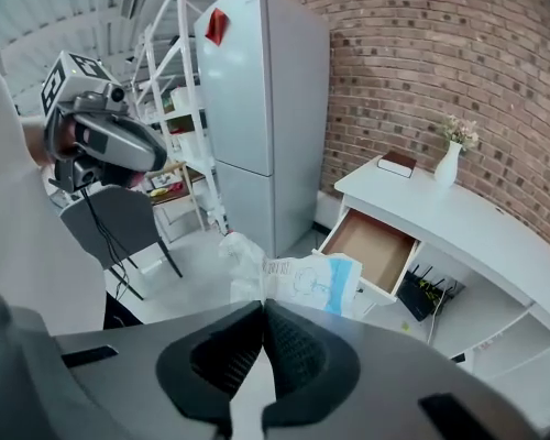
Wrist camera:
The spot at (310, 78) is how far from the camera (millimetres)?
726mm
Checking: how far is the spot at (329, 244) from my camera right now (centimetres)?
67.0cm
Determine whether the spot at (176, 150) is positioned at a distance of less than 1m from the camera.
no
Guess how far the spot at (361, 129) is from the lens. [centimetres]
94.7cm
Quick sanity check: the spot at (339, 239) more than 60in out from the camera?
no
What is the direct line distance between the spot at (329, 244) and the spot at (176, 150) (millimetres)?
1907mm
